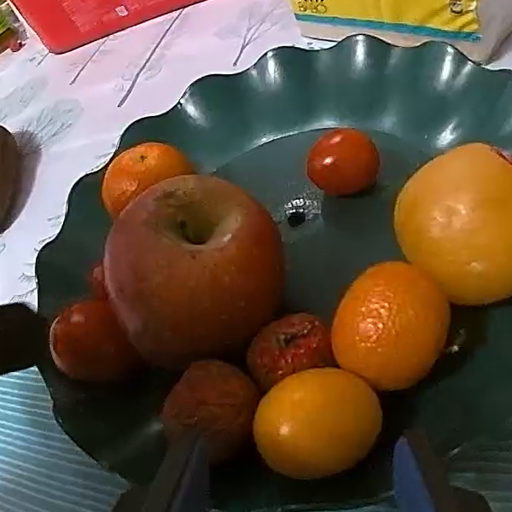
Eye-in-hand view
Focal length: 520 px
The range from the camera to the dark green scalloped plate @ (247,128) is 264 mm.
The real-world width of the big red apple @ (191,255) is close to 58 mm.
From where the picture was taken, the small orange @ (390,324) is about 144 mm away.
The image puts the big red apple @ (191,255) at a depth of 154 mm.
